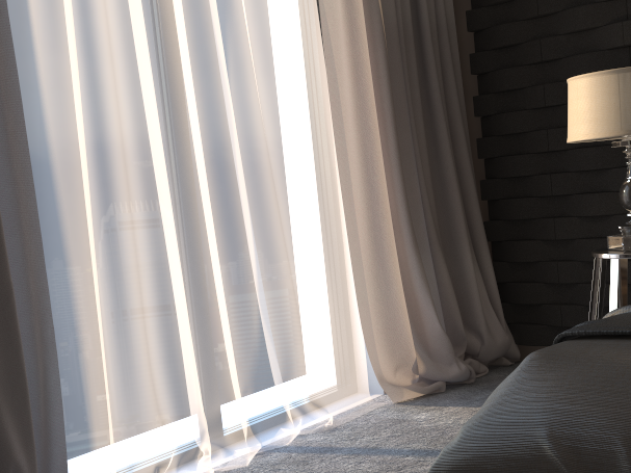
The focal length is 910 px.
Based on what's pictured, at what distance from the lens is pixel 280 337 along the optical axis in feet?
11.3

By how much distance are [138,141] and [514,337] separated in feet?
7.23

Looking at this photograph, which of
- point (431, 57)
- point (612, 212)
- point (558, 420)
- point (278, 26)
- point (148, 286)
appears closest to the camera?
point (558, 420)

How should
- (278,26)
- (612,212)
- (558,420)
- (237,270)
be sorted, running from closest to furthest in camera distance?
(558,420), (237,270), (278,26), (612,212)

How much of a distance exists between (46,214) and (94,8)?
64 cm

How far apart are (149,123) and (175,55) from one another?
0.86ft

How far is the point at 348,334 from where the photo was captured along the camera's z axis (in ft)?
12.4

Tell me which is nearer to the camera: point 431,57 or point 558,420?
point 558,420

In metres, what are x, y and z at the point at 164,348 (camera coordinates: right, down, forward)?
(-0.49, 0.36, 2.98)

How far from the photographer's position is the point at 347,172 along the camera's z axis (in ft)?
12.3

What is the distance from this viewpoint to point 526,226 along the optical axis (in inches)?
167

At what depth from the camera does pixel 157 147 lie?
9.59 ft

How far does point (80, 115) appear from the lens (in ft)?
8.92

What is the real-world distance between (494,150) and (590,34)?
70cm

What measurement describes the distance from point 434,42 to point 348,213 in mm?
1047

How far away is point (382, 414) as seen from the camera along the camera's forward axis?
3676 mm

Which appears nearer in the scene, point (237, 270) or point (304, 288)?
point (237, 270)

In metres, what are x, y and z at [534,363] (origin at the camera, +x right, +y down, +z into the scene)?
(0.44, 0.25, 1.80)

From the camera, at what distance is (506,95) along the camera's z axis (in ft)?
13.9

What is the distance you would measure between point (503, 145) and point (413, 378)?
1.19 meters

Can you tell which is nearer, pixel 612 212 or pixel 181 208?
pixel 181 208

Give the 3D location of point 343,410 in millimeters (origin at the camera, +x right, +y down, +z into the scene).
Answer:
(116, 716, 3746)

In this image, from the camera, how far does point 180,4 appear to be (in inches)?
119
